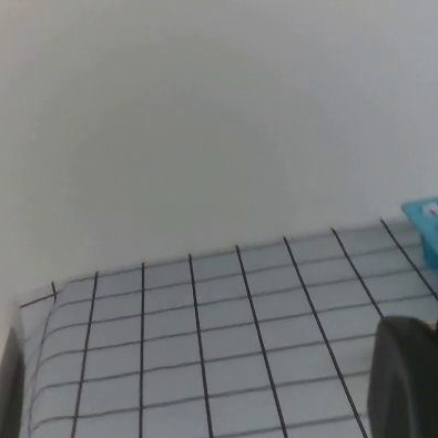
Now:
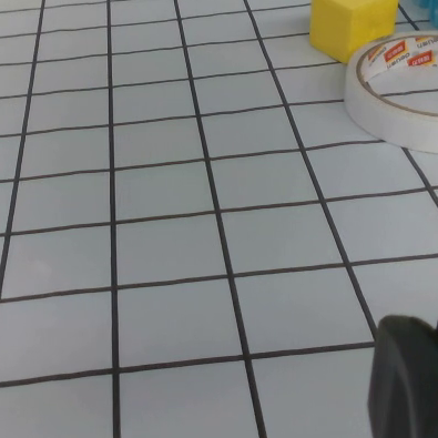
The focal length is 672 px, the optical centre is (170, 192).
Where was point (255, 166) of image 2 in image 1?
out of view
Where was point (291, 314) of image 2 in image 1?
out of view
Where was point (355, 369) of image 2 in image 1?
out of view
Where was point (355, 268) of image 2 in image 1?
out of view
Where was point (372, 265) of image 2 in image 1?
out of view
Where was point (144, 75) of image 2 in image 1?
[238, 420]
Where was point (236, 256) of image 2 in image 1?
out of view
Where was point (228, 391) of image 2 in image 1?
out of view
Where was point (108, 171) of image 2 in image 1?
out of view
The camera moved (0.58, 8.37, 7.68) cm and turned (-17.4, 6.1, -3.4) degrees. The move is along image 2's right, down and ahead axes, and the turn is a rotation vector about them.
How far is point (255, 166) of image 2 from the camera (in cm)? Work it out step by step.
Same point in image 1: out of view, so can't triangulate
Depth by eye ≈ 33.9 cm
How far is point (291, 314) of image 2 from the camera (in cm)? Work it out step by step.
Same point in image 1: out of view, so can't triangulate
Depth by eye ≈ 26.6 cm
